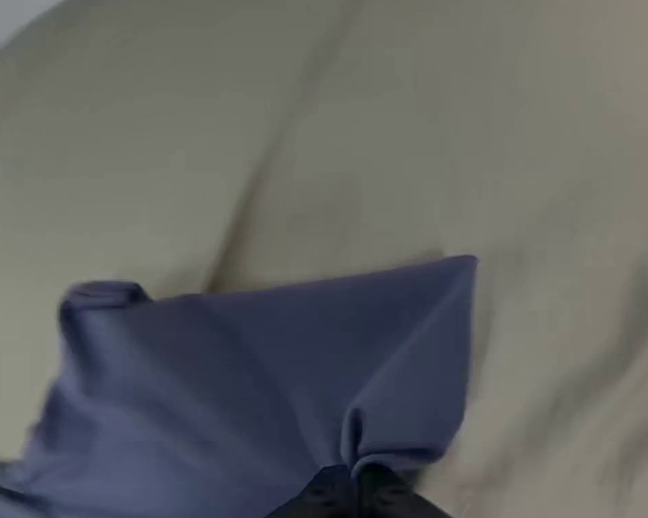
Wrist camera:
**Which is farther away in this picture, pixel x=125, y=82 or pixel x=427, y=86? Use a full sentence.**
Of pixel x=125, y=82 and pixel x=427, y=86, the more distant from the viewpoint is pixel x=125, y=82.

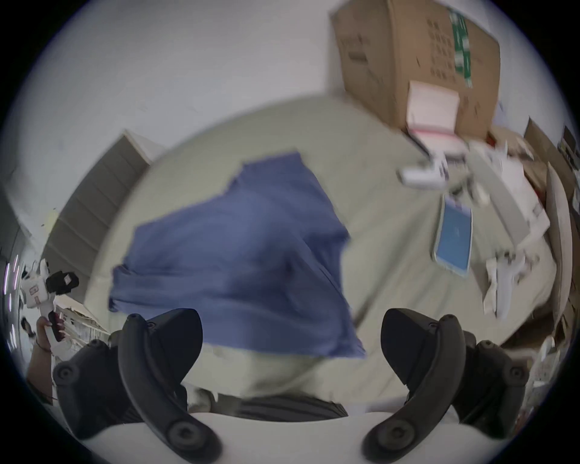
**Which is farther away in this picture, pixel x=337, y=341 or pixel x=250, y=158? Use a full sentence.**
Of pixel x=337, y=341 and pixel x=250, y=158, the more distant from the viewpoint is pixel x=250, y=158.

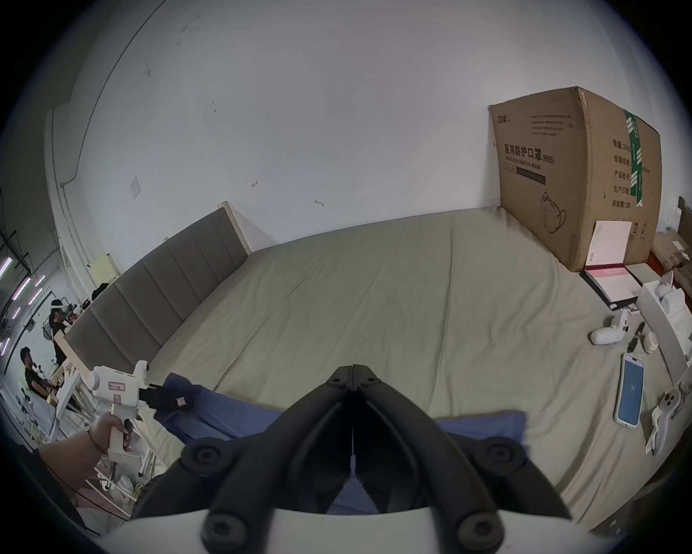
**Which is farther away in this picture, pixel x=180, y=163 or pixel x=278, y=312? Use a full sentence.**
Of pixel x=180, y=163 and pixel x=278, y=312, the more distant from the viewpoint is pixel x=180, y=163.

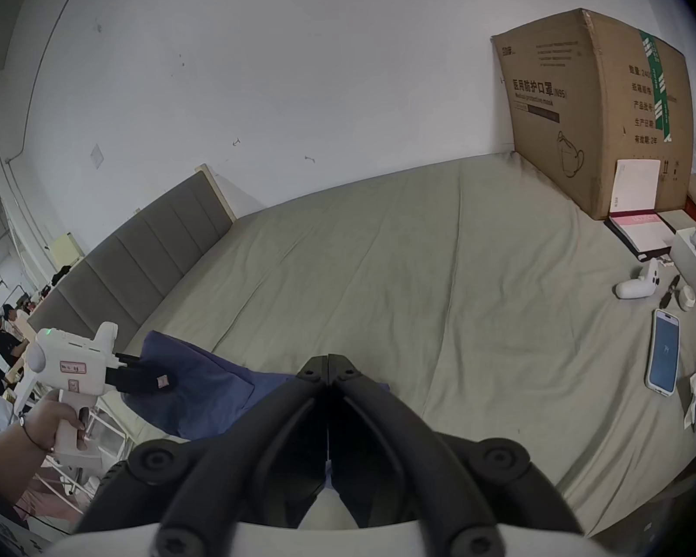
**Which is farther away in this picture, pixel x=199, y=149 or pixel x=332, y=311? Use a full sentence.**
Of pixel x=199, y=149 and pixel x=332, y=311, the more distant from the viewpoint is pixel x=199, y=149.

